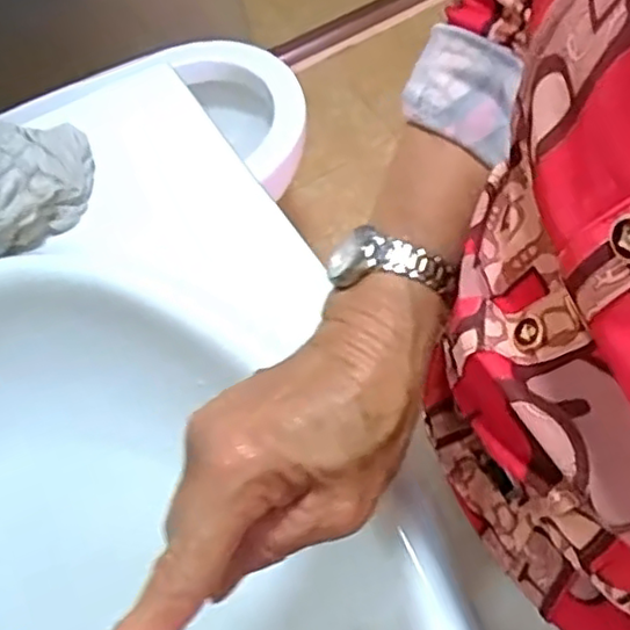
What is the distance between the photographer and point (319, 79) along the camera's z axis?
63.96 inches

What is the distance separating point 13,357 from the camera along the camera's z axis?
48.2 centimetres

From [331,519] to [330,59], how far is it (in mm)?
1510

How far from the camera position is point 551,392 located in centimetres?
24.3

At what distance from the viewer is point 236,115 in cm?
119.5

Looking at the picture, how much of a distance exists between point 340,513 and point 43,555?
11.57 inches

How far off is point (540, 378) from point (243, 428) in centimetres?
10.1

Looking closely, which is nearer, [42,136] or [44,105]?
[42,136]

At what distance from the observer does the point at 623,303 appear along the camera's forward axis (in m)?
0.185

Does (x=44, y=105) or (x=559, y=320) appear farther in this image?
(x=44, y=105)

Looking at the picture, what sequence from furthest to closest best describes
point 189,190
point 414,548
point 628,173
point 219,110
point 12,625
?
point 219,110 → point 189,190 → point 12,625 → point 414,548 → point 628,173

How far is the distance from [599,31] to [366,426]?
14.7 centimetres

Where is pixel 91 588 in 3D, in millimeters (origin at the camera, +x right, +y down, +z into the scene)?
(-139, 169, 479)

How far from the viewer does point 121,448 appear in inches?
19.33

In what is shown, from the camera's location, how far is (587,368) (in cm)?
23.3

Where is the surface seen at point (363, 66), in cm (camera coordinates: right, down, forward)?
(11.2, -56.9, 163.0)

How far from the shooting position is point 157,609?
242 millimetres

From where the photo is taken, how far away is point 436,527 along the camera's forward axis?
1.249 ft

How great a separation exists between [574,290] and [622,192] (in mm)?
32

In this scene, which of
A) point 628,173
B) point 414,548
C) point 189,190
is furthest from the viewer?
point 189,190

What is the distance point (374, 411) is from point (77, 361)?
284 mm

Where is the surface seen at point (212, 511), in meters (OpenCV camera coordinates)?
(-0.033, 0.063, 0.246)

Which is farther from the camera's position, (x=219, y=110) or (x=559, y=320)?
(x=219, y=110)
